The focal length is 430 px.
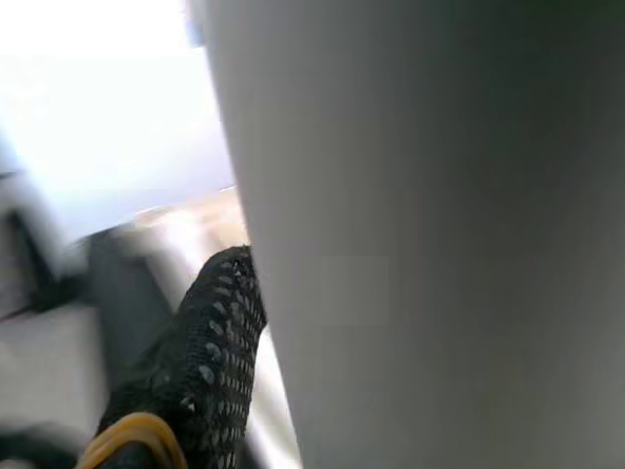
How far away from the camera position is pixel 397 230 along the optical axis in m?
0.056

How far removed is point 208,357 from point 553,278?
1.93 inches

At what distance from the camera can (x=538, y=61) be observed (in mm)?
47

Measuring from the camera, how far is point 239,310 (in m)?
0.072

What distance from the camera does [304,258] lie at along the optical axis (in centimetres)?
6.2

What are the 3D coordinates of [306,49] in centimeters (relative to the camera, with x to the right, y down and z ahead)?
(-0.1, -2.1, 5.0)

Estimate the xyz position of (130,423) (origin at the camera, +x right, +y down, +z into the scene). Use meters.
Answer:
(-0.026, 0.026, 0.060)

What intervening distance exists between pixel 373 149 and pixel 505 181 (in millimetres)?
16

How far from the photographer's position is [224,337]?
2.59 inches

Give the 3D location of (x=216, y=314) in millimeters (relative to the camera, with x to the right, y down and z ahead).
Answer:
(-15, 13, 68)

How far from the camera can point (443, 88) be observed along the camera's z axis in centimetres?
4.8

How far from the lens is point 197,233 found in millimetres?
384

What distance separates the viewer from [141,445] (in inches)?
2.31

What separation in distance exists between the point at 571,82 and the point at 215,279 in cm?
6.0

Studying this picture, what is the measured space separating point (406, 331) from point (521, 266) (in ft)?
0.058

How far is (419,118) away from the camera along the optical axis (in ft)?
0.163

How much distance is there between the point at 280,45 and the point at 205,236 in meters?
0.347

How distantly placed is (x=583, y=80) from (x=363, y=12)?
26mm
